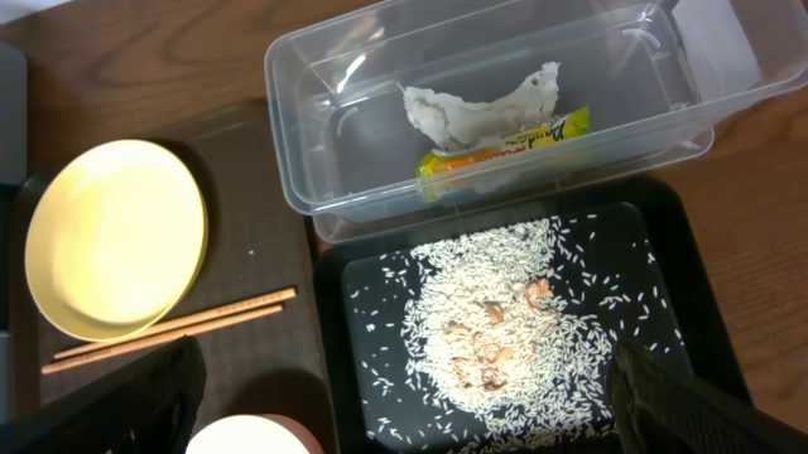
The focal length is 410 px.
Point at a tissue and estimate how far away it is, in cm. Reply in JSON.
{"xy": [480, 106], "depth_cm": 33.5}
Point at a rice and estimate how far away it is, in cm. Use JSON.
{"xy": [505, 317], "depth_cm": 32.0}
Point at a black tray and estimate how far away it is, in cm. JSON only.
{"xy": [669, 266], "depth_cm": 29.9}
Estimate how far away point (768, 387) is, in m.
0.28
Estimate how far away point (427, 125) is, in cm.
33.7
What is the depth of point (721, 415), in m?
0.06
